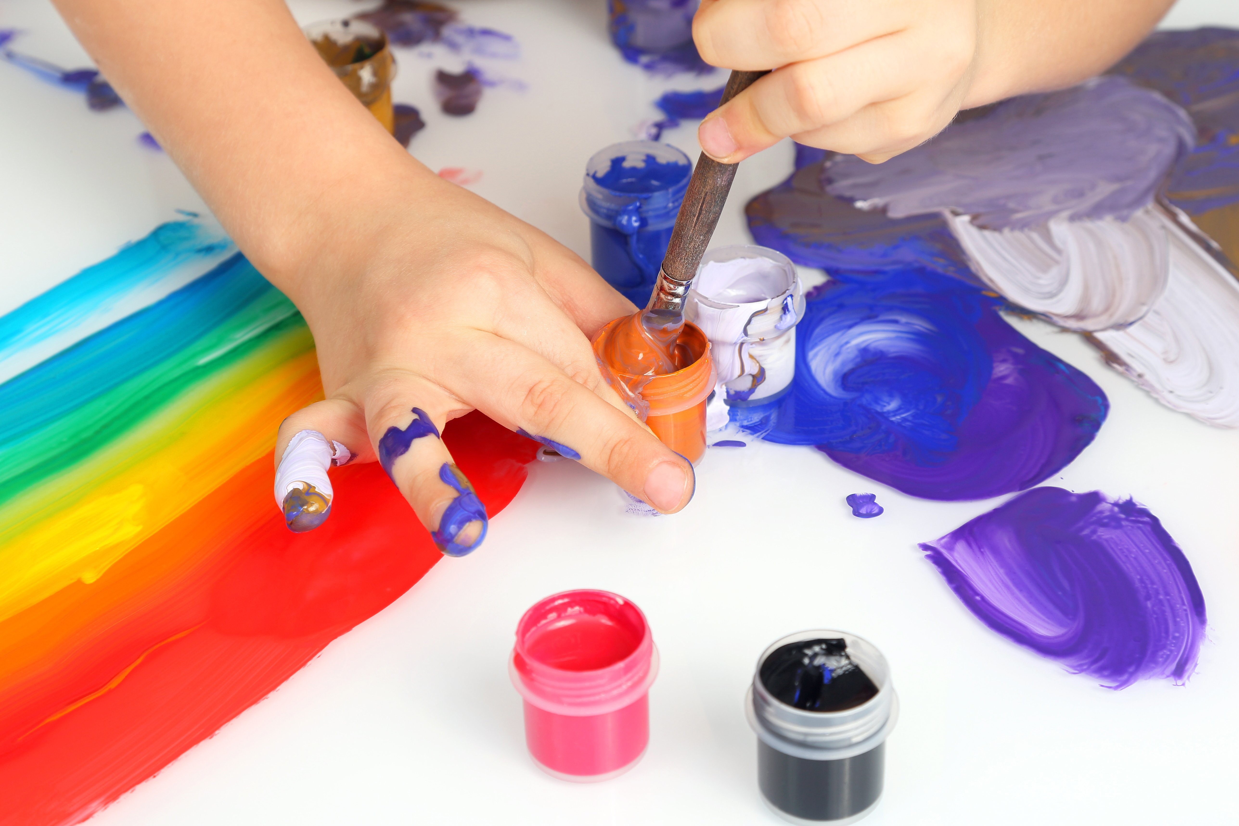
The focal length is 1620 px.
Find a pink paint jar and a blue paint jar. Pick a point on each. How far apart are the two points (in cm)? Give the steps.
Pink paint jar: pixel (585, 682), depth ≈ 33.0 cm
Blue paint jar: pixel (633, 212), depth ≈ 44.7 cm
Gap across the image ≈ 11.1 cm
Depth gap = 44.7 - 33.0 = 11.7 cm
Straight-line distance = √(gap across the image² + depth gap²) = √(11.1² + 11.7²) = 16.1 cm
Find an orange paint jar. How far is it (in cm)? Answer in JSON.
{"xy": [677, 394], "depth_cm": 39.4}
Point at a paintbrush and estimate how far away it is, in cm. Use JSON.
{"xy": [695, 223], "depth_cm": 38.1}
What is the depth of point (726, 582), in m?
0.379
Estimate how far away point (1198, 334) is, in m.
0.433
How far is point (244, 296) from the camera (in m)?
0.466
